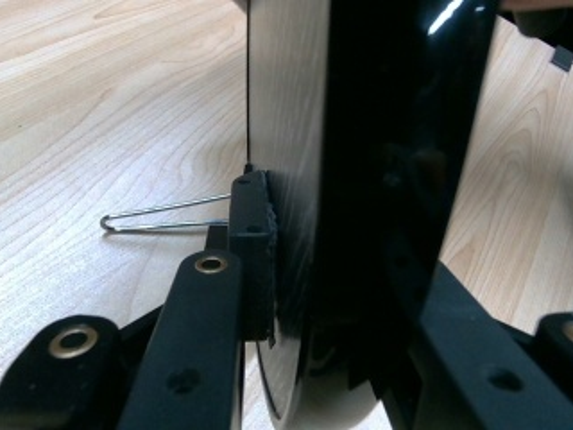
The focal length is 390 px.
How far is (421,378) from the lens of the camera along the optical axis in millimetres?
63

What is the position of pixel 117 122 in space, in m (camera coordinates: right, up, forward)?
(-0.100, 0.055, 0.223)

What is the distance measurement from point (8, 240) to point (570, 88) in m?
0.492

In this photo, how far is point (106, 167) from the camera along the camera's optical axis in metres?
0.206

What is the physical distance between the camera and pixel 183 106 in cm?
24.5

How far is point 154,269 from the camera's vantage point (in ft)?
0.604

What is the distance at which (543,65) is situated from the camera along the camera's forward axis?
1.363 ft

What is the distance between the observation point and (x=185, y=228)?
20.0 centimetres

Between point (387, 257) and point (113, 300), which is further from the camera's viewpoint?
point (113, 300)

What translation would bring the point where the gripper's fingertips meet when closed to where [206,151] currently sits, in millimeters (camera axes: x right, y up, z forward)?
(-46, 34, 124)

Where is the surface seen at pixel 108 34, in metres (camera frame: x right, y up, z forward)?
(-0.124, 0.125, 0.261)

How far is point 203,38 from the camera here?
288 mm

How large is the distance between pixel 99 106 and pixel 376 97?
223 millimetres

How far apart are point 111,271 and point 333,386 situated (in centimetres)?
14.0

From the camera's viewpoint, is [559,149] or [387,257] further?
[559,149]

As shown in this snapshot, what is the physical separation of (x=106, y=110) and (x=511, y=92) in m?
0.348

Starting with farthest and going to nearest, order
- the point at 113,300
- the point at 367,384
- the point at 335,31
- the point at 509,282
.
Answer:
the point at 509,282 → the point at 113,300 → the point at 367,384 → the point at 335,31

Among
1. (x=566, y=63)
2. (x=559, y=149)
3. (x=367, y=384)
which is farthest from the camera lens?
(x=566, y=63)

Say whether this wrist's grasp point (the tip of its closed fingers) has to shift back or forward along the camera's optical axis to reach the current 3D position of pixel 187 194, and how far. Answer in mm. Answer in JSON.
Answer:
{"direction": "forward", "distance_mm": 104}

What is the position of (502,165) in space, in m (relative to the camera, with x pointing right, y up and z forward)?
(0.163, 0.037, 0.305)

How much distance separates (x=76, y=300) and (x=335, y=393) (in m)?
0.139

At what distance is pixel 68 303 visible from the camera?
0.539ft

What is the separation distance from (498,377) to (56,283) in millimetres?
173

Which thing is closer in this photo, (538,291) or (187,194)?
(187,194)

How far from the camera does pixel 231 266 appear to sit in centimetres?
7.6

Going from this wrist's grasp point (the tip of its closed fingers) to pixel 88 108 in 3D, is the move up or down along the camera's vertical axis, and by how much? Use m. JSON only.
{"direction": "up", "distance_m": 0.059}

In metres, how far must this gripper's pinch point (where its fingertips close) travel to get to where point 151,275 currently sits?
0.103
